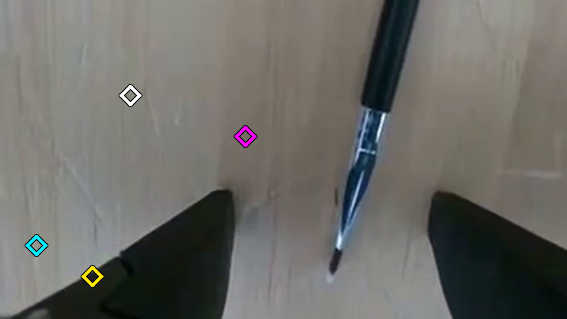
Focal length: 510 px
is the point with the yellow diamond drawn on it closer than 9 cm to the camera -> Yes
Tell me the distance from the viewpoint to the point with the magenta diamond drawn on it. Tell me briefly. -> Somewhere near 9.0 cm.
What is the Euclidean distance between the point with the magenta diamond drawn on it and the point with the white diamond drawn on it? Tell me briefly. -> I'd say 2.1 cm.
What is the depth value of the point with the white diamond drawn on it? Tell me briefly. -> Its depth is about 8.8 cm.
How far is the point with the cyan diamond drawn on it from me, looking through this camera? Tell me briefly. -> 9.9 cm or so.
